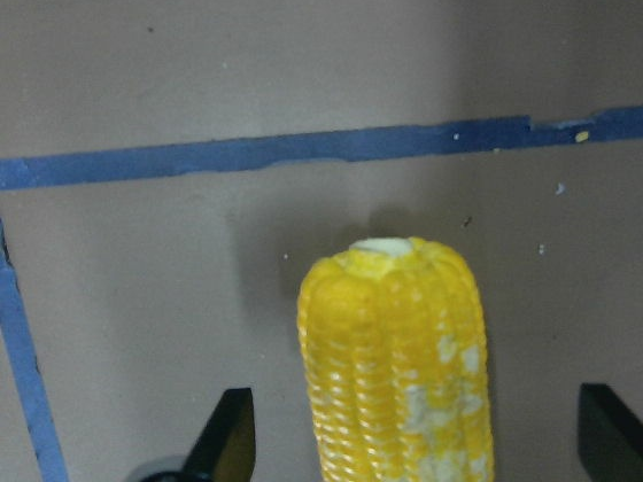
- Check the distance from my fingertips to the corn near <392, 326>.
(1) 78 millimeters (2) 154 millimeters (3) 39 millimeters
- (3)
